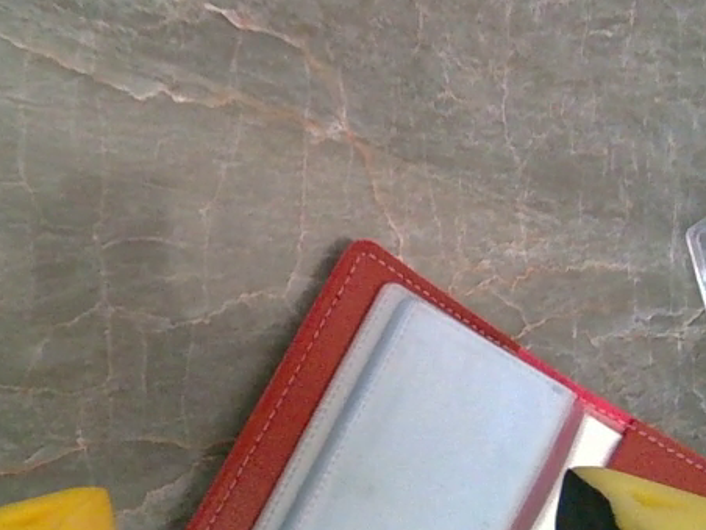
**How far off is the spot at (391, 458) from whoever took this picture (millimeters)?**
147 millimeters

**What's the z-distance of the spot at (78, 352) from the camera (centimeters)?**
13.0 centimeters

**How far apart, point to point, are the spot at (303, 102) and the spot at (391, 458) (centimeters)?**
8.7 centimeters

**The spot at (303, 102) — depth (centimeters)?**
14.6 centimeters

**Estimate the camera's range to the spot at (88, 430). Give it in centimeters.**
13.1 centimeters

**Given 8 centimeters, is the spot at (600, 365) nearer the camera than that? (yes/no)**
No

